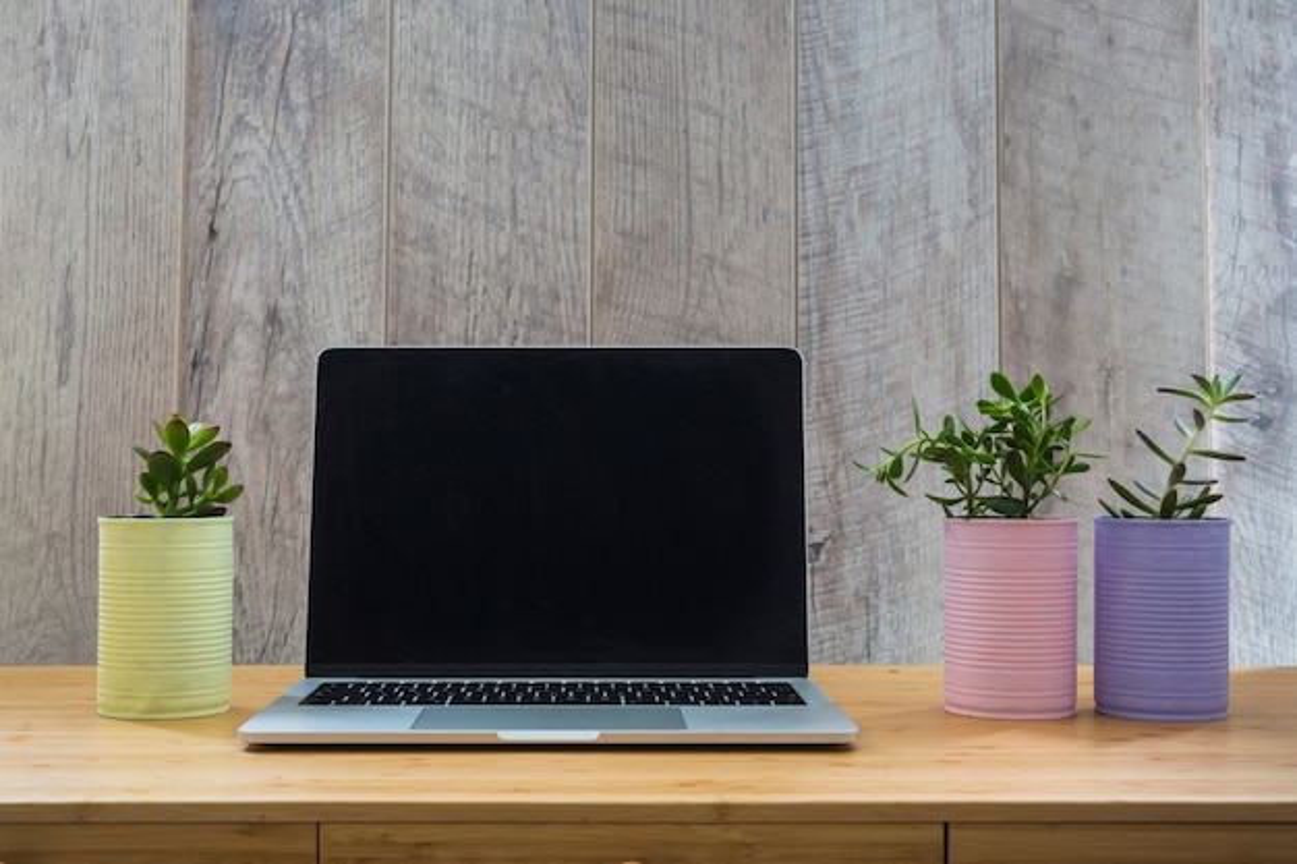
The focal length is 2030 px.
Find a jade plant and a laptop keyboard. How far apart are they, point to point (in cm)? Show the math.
Jade plant: pixel (993, 454), depth: about 114.6 cm
Laptop keyboard: pixel (552, 693), depth: about 112.5 cm
Offset in the image plane: about 28.0 cm
Depth offset = 114.6 - 112.5 = 2.1 cm
Distance = sqrt(offset in the image plane^2 + depth offset^2) = sqrt(28.0^2 + 2.1^2) = 28.1 cm
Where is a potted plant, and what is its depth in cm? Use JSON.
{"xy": [1165, 579], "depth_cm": 111.4}
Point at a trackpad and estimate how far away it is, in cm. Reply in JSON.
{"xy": [550, 717], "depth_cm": 105.4}
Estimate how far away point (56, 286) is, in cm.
134.9
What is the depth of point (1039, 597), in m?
1.121
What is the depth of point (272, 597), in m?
1.349
